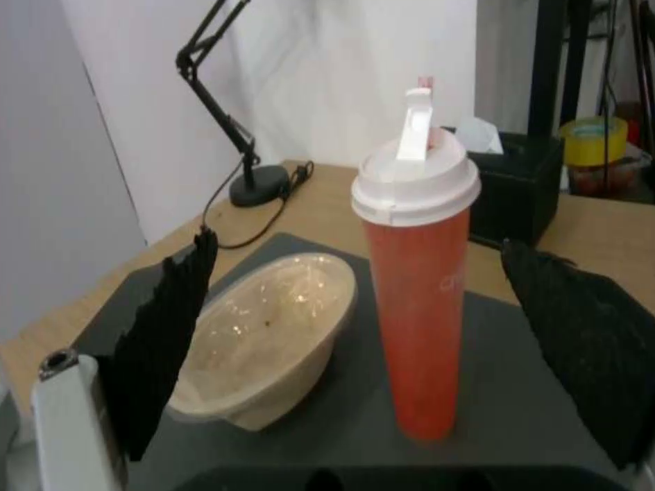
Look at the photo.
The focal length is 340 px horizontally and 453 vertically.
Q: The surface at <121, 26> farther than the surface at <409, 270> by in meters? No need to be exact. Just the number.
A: 0.68
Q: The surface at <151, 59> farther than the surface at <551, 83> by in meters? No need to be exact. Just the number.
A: 0.31
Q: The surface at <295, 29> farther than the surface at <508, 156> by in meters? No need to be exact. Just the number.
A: 0.34
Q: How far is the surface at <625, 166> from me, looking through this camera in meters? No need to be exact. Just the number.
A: 0.73
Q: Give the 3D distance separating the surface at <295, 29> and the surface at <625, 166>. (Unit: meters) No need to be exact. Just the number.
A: 0.79
